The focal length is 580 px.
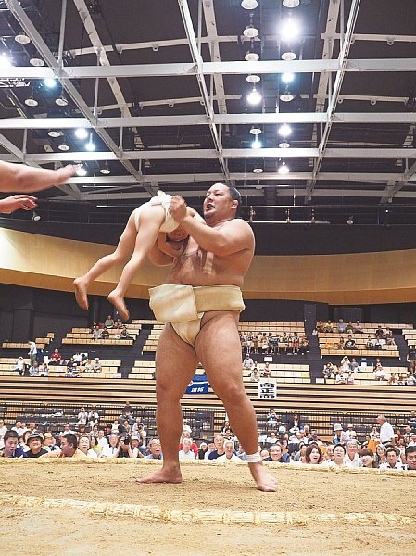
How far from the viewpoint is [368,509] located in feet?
6.95

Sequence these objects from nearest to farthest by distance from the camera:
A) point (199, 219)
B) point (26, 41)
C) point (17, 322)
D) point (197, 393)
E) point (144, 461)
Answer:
point (199, 219), point (144, 461), point (26, 41), point (197, 393), point (17, 322)

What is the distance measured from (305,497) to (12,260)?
1653 centimetres

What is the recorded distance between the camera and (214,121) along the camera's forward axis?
11.0 metres

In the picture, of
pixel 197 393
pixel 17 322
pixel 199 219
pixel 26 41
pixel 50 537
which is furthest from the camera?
pixel 17 322

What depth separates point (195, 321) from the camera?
2922 millimetres

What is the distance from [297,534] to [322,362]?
14143mm

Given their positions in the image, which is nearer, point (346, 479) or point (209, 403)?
point (346, 479)

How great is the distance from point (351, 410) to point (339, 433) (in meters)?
4.27

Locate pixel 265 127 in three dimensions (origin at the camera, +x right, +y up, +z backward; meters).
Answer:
(1.33, 3.49, -13.38)

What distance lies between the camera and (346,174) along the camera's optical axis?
1474 cm

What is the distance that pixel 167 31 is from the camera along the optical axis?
970 cm

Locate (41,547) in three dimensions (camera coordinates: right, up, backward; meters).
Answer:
(-0.40, -0.65, -1.40)

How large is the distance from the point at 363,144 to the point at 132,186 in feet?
21.7

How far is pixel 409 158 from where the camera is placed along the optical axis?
1514 cm

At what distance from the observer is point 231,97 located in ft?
39.2

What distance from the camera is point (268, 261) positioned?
20.4 metres

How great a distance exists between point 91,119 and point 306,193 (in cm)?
788

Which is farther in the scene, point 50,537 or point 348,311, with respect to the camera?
point 348,311

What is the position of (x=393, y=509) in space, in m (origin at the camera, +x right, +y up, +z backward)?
(0.68, -0.85, -2.13)

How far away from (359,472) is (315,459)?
2.04 meters

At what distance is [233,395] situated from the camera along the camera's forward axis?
9.02 ft

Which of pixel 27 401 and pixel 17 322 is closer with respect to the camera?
pixel 27 401
